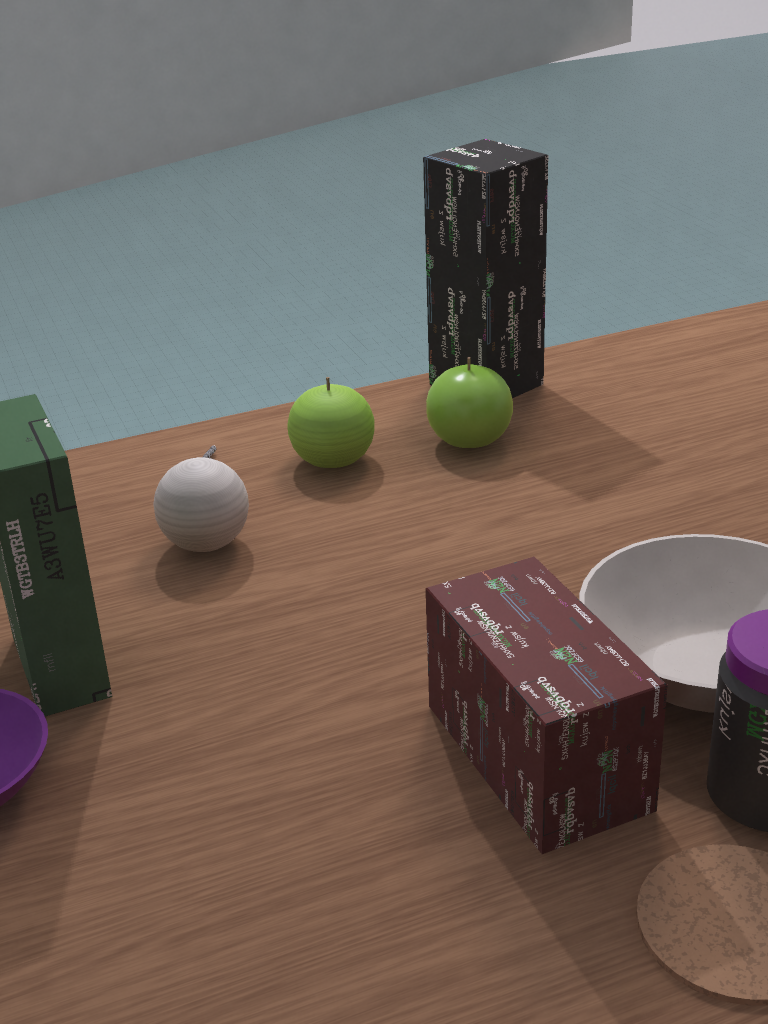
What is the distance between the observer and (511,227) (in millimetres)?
1028

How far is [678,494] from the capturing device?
3.149 feet

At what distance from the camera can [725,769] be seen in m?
0.662

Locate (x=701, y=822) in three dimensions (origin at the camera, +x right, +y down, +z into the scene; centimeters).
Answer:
(16.2, 15.9, 67.7)

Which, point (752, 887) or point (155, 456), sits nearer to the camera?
point (752, 887)

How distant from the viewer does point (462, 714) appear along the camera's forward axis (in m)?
0.717

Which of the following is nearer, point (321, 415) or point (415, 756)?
point (415, 756)

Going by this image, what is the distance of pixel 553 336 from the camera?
3.212m

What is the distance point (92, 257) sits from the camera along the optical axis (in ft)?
12.591

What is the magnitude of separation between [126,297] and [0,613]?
9.181ft

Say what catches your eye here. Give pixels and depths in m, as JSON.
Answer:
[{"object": "ball", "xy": [201, 504], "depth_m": 0.880}, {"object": "box", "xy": [487, 260], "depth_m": 1.023}]

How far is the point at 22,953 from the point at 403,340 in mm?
2689

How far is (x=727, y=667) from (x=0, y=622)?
0.465 metres

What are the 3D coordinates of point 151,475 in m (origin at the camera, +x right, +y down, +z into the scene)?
(-0.178, -0.028, 1.018)

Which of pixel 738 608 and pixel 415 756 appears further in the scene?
pixel 738 608

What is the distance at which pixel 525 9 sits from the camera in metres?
5.502

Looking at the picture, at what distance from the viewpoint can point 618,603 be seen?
0.805 metres

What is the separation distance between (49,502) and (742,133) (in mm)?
4400
